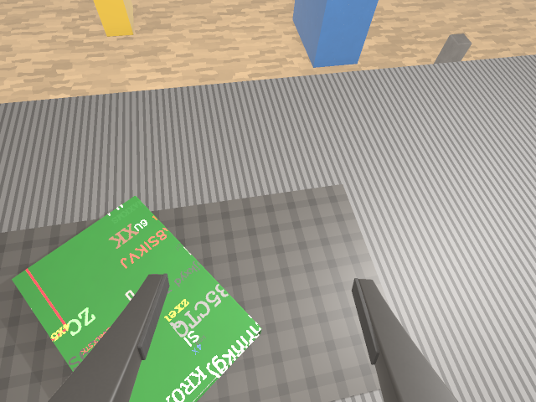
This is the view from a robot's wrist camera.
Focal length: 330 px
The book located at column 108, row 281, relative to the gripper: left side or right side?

left

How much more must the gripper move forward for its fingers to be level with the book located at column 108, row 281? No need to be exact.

13 cm

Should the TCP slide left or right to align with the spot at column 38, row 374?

left

